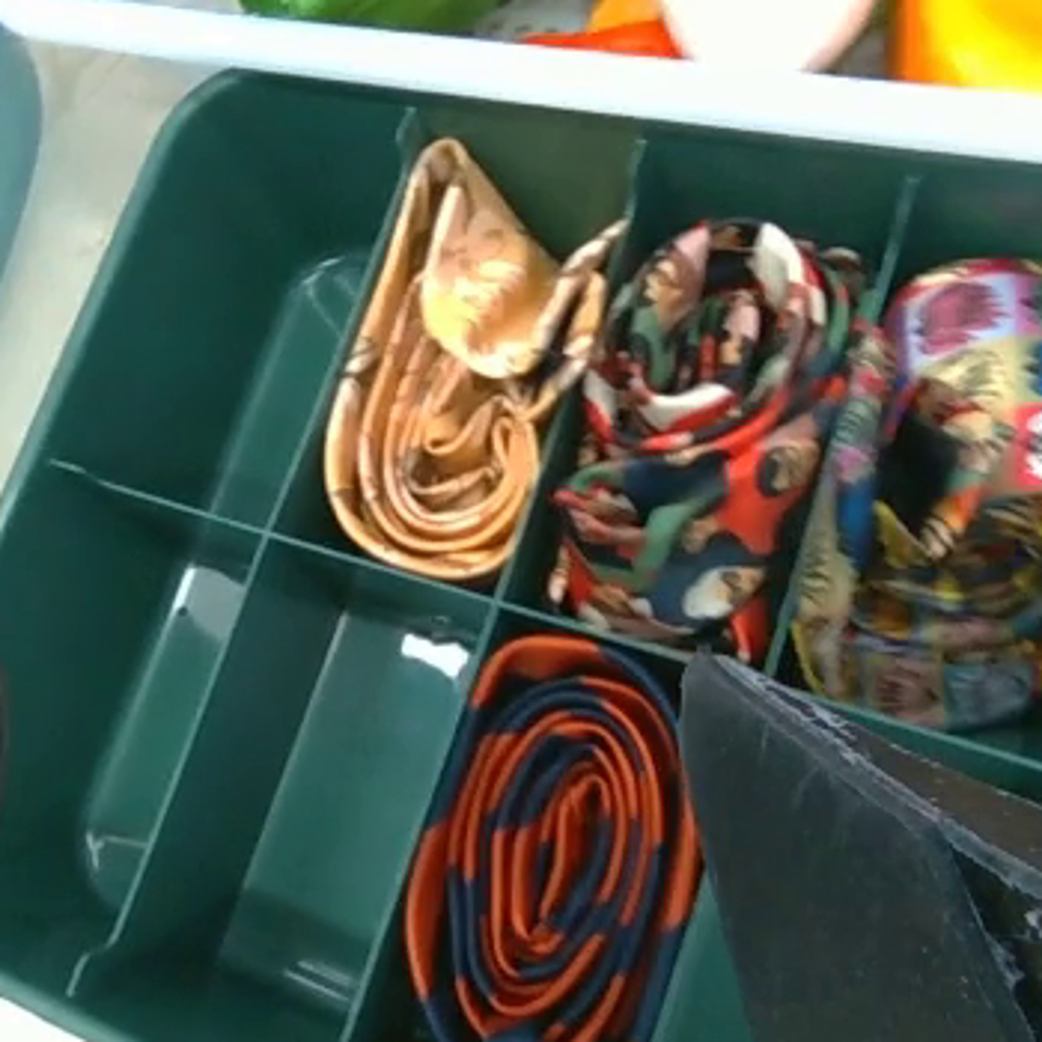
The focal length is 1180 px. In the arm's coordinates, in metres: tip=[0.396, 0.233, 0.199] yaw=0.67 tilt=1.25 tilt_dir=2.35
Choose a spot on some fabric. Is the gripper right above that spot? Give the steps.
Fabric: pixel (969, 504)
Spot straight below the gripper: (521, 810)
Error right in the picture: about 0.095 m
Error up in the picture: about 0.049 m
Picture right, in the arm's axes = (cos(yaw), sin(yaw)) = (cos(0.67), sin(0.67)) = (0.784, 0.621)
Picture up, in the arm's axes = (-sin(yaw), cos(yaw)) = (-0.621, 0.784)
Move = error right * picture right + error up * picture up = 0.095 * (0.784, 0.621) + 0.049 * (-0.621, 0.784) = (0.044, 0.097) m
New position = tip + move = (0.396, 0.233) + (0.044, 0.097) = (0.440, 0.330) m
Length of the move = sqrt(0.044^2 + 0.097^2) = 0.107 m
Lined up (within 0.02 m)? 0.107 >= 0.02, so no
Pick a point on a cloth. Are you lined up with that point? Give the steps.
Cloth: pixel (713, 388)
Spot straight below the gripper: (521, 810)
Error right in the picture: about 0.052 m
Error up in the picture: about 0.083 m
Picture right, in the arm's axes = (cos(yaw), sin(yaw)) = (cos(0.67), sin(0.67)) = (0.784, 0.621)
Picture up, in the arm's axes = (-sin(yaw), cos(yaw)) = (-0.621, 0.784)
Move = error right * picture right + error up * picture up = 0.052 * (0.784, 0.621) + 0.083 * (-0.621, 0.784) = (-0.011, 0.097) m
New position = tip + move = (0.396, 0.233) + (-0.011, 0.097) = (0.385, 0.330) m
Length of the move = sqrt((-0.011)^2 + 0.097^2) = 0.098 m
Lined up (within 0.02 m)? 0.098 >= 0.02, so no
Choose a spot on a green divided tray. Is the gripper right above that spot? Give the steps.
Green divided tray: pixel (236, 692)
Spot straight below the gripper: (521, 810)
Error right in the picture: about -0.068 m
Error up in the picture: about 0.031 m
Picture right, in the arm's axes = (cos(yaw), sin(yaw)) = (cos(0.67), sin(0.67)) = (0.784, 0.621)
Picture up, in the arm's axes = (-sin(yaw), cos(yaw)) = (-0.621, 0.784)
Move = error right * picture right + error up * picture up = -0.068 * (0.784, 0.621) + 0.031 * (-0.621, 0.784) = (-0.073, -0.018) m
New position = tip + move = (0.396, 0.233) + (-0.073, -0.018) = (0.323, 0.215) m
Length of the move = sqrt((-0.073)^2 + (-0.018)^2) = 0.075 m
Lined up (within 0.02 m)? 0.075 >= 0.02, so no
